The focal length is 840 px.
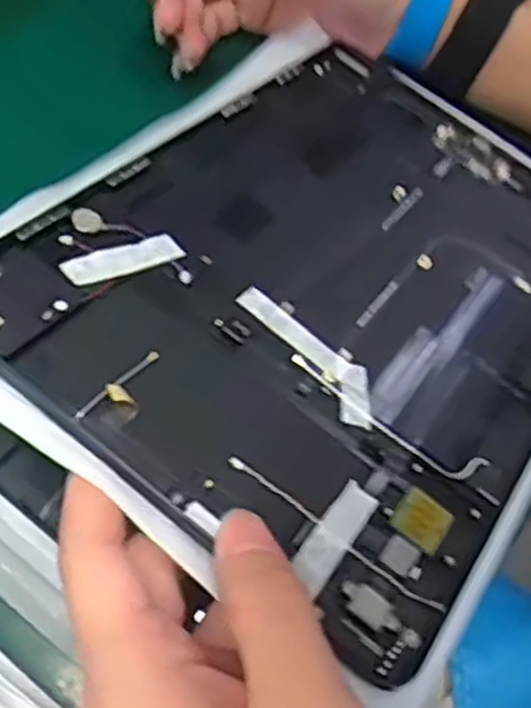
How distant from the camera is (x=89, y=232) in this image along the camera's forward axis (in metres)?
0.269

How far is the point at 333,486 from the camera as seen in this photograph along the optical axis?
0.243 metres

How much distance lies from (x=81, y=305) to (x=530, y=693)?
33.4 centimetres

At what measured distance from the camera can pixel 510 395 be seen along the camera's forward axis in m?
0.297

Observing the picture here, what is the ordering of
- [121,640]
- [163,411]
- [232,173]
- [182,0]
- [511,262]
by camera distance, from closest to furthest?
[121,640] → [163,411] → [232,173] → [511,262] → [182,0]

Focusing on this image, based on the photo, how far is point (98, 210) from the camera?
27.4 cm

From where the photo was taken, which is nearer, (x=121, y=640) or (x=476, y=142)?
(x=121, y=640)

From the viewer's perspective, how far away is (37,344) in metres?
0.234

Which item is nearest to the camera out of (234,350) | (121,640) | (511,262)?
(121,640)

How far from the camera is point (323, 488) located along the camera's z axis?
240mm

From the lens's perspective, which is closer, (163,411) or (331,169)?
(163,411)

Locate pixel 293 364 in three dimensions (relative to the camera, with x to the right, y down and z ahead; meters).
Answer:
(0.009, 0.003, 0.267)

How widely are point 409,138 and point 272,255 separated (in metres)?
0.112

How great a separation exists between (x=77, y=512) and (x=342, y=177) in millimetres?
191

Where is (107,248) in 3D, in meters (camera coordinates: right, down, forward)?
(-0.050, -0.033, 0.267)

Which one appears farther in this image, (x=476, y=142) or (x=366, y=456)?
(x=476, y=142)

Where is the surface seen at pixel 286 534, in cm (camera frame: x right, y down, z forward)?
(0.6, 5.0, 22.8)

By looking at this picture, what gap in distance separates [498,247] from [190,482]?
0.191m

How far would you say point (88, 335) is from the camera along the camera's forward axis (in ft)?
0.802

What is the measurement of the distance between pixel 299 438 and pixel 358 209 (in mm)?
122

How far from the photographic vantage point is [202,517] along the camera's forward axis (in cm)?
21.6

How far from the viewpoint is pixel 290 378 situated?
10.38 inches
